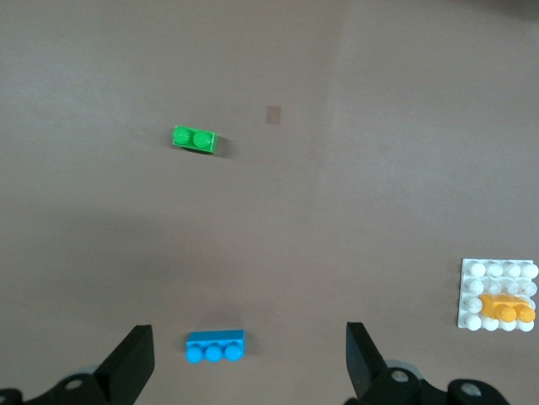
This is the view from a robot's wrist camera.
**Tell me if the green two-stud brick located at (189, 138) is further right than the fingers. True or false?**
false

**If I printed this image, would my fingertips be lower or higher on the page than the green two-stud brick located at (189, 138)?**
In the image, the fingertips appear lower than the green two-stud brick located at (189, 138).

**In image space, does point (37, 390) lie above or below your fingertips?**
Point (37, 390) appears below the fingertips in the image.

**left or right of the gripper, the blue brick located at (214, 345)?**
Left, judging by the image.

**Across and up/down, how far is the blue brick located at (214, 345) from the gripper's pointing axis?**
It's 8.7 cm left and 20.4 cm down.

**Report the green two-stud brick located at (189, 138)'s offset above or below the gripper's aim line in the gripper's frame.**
The gripper should go 13.6 cm up.

